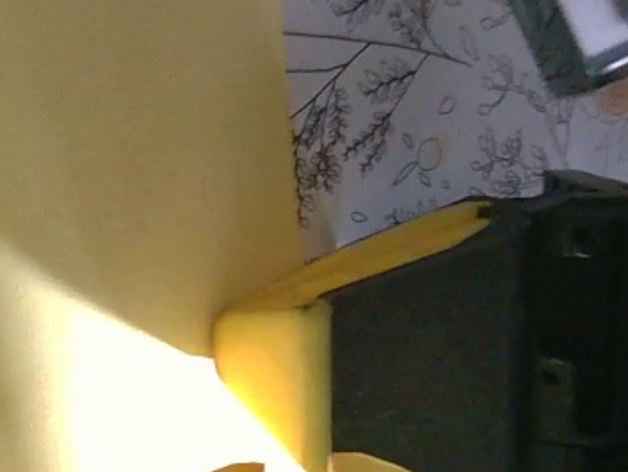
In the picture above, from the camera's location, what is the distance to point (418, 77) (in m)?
0.177

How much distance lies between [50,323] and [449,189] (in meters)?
0.113

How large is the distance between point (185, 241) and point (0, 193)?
3.9 centimetres

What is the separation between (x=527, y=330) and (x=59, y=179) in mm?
87

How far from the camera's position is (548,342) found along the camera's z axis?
12.4 cm

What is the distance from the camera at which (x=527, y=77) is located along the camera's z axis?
0.676 feet

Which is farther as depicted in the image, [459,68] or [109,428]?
[459,68]

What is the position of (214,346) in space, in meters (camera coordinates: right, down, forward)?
(-0.022, 0.025, 0.155)

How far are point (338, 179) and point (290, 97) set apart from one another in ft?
0.082

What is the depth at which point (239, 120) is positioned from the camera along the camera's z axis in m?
0.146

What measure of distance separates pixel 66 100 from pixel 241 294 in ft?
0.191

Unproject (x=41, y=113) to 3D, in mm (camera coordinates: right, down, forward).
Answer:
(-48, -22, 119)

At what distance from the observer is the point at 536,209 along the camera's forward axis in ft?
0.407

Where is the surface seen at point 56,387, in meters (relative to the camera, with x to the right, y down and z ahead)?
(-0.051, 0.030, 0.133)

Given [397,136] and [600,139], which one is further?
[600,139]

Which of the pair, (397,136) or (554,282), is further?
(397,136)

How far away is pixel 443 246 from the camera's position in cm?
12.3

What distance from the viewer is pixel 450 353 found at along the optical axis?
0.121 metres

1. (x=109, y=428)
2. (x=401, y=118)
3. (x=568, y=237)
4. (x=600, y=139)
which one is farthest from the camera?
(x=600, y=139)

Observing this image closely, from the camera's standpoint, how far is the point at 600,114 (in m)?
0.236

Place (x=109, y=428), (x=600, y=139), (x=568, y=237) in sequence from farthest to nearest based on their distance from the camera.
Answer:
(x=600, y=139), (x=109, y=428), (x=568, y=237)

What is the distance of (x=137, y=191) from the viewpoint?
135mm

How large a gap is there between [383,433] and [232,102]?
7.2 centimetres
